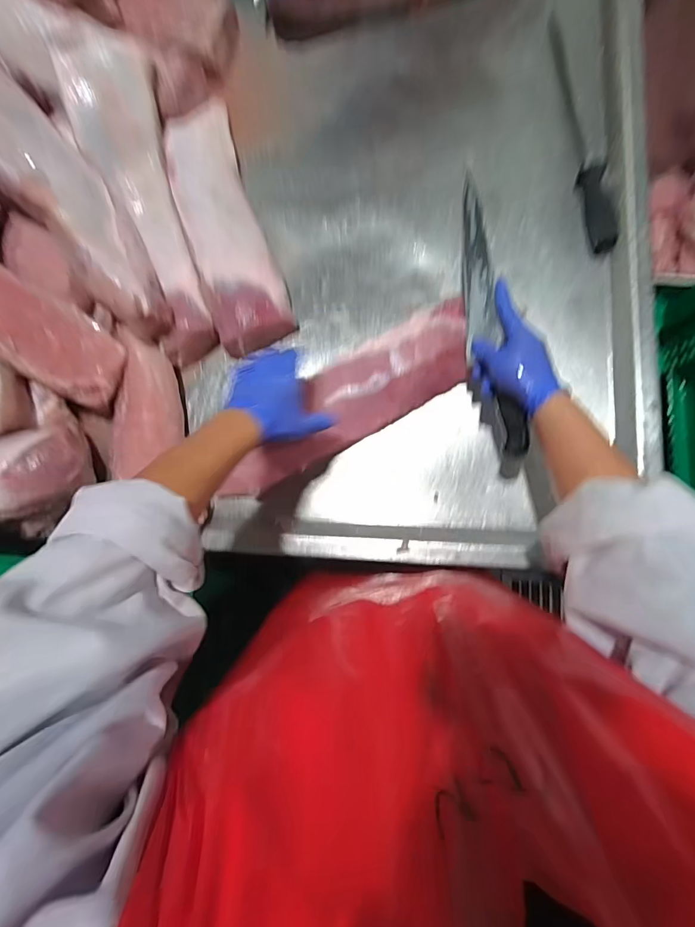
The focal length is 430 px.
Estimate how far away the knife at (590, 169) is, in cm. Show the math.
Edge pixels: (552, 10), (604, 256)
True span across the view ≈ 36.9 cm
Span in the image = √((604 - 552)² + (256 - 10)²) = 251 px
Depth = focal length × true span / span in the image = 430 × 36.9 / 251 = 63.2 cm
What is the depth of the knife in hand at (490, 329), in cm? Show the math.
Edge pixels: (465, 176), (525, 456)
True span across the view ≈ 35.6 cm
Span in the image = √((525 - 465)² + (456 - 176)²) = 286 px
Depth = focal length × true span / span in the image = 430 × 35.6 / 286 = 53.5 cm
